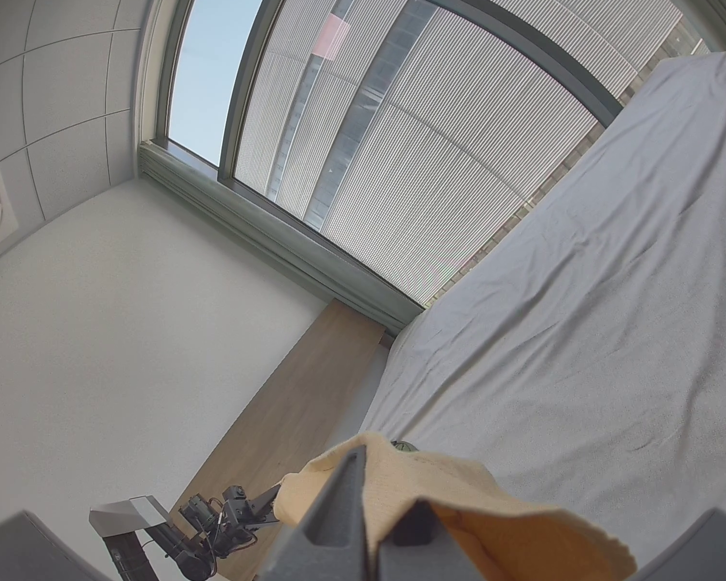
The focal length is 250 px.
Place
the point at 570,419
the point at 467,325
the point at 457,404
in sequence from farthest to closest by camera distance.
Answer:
1. the point at 467,325
2. the point at 457,404
3. the point at 570,419

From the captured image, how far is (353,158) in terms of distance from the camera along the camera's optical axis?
1243 millimetres

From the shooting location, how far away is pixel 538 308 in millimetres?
509

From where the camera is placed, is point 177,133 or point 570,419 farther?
point 177,133

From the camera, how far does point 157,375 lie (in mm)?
918

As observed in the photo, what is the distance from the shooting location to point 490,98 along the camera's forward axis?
0.86m

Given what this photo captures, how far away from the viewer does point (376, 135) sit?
1.13 meters

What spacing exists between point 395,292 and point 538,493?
1.25 metres

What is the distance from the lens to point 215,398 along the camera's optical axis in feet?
3.21

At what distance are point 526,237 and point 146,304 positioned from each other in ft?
5.89

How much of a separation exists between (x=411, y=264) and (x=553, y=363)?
43.02 inches

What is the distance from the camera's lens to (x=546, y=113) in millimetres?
784

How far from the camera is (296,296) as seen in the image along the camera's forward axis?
1.61m

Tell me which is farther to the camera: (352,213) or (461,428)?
(352,213)

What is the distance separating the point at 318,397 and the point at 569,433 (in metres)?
1.07

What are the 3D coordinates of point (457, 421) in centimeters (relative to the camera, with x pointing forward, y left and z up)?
(51.1, -22.1, -30.1)

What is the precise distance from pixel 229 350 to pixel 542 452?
131.0 cm

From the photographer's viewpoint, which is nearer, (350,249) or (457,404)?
(457,404)

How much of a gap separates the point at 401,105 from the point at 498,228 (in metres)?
0.74

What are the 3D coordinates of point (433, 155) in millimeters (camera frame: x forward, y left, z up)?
(1086, -325, 636)

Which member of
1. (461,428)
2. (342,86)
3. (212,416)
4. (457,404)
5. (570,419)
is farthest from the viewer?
(342,86)

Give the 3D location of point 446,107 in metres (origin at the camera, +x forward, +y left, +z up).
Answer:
(0.950, -0.358, 0.815)

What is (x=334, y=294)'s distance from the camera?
1.57m
